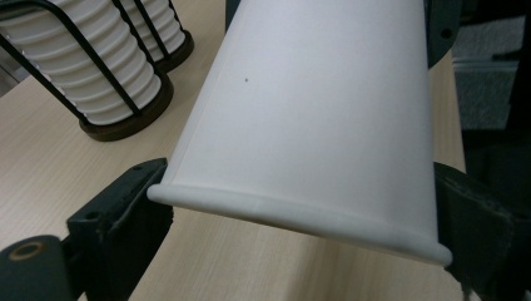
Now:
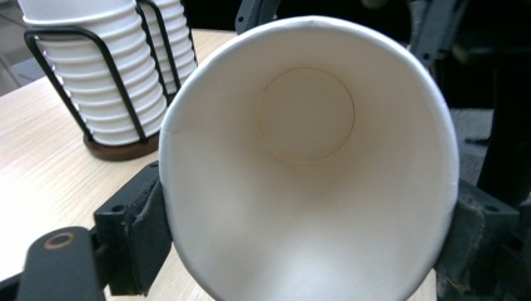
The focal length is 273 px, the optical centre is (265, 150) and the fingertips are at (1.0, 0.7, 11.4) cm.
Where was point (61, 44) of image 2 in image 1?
[19, 21]
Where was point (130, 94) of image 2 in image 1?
[109, 66]
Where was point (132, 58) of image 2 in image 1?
[99, 24]
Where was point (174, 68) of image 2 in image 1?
[155, 31]
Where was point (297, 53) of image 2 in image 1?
out of view
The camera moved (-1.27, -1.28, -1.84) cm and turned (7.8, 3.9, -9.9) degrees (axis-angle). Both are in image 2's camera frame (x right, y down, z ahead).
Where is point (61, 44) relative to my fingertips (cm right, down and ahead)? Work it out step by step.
In image 1: (19, 21)
Lens distortion: small
Without the rotation = (19, 21) rotated by (-7.8, -3.9, 9.9) degrees = (24, 17)
Shift in x = 24 - 61 = -37 px
Pixels from centre = 24 - 265 = -241 px
Depth = (focal length × move right - pixels from centre × move ahead) / shift = (273 × (-1.27) - (-241) × (-1.84)) / (-37) = (-346.71 - 443.44) / (-37) = -790.15 / (-37) = 21.4 cm
Right of the camera ≈ -16.2 cm
Down from the camera ≈ -8.4 cm
Offset = (right, down, depth) - fingertips = (-16.2, -8.4, 21.4) - (1.0, 0.7, 11.4) = (-17.2, -9.1, 10.0) cm
Is that point where the fingertips would close? no
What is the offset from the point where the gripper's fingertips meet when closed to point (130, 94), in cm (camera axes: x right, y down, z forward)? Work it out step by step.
In image 1: (109, 66)
Lens distortion: small
Without the rotation = (109, 66) rotated by (-7.8, -3.9, 9.9) degrees = (104, 76)
Shift in x = 104 - 130 = -26 px
Pixels from centre = 104 - 265 = -161 px
Depth = (focal length × move right - pixels from centre × move ahead) / shift = (273 × (-1.27) - (-161) × (-1.84)) / (-26) = (-346.71 - 296.24) / (-26) = -642.95 / (-26) = 24.7 cm
Right of the camera = (x - centre x) × depth / focal length = (130 - 265) × 24.7 / 273 = -12.2 cm
Down from the camera = (y - centre y) × depth / focal length = (94 - 150) × 24.7 / 273 = -5.1 cm
Offset = (right, down, depth) - fingertips = (-12.2, -5.1, 24.7) - (1.0, 0.7, 11.4) = (-13.2, -5.8, 13.3) cm
Is that point where the fingertips would close? no
